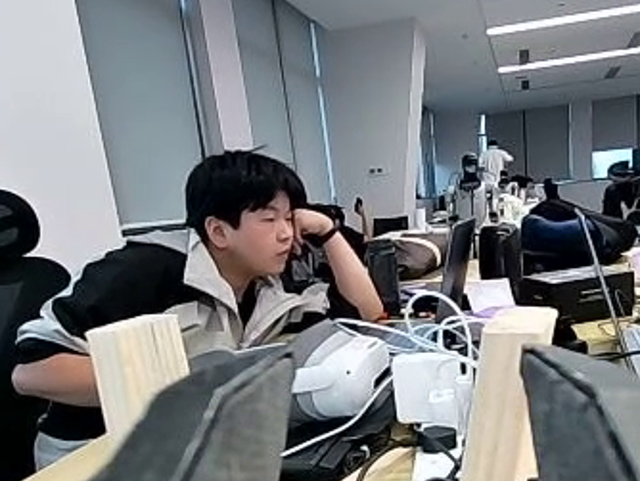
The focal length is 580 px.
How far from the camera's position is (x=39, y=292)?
4.459 ft

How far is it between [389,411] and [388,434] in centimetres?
2.7

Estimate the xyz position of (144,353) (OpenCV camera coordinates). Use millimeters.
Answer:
(-76, 50, 264)

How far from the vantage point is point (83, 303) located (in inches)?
40.84

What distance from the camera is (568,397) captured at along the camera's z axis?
7.2 centimetres

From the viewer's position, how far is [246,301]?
4.226ft

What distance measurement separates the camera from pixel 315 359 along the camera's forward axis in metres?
0.676

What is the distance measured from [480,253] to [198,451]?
3.750ft

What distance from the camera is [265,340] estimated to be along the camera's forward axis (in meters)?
1.292

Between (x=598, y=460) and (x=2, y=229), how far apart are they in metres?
1.413

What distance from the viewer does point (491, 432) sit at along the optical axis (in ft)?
0.565

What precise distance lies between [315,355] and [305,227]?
0.648 metres

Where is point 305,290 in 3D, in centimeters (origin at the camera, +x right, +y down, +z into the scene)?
(-3.3, 11.9, 138.7)

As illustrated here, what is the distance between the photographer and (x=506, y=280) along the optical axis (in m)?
1.114

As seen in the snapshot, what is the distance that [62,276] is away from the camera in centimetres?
142.4

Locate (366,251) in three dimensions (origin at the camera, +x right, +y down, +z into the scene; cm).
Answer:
(11.8, 2.9, 146.1)
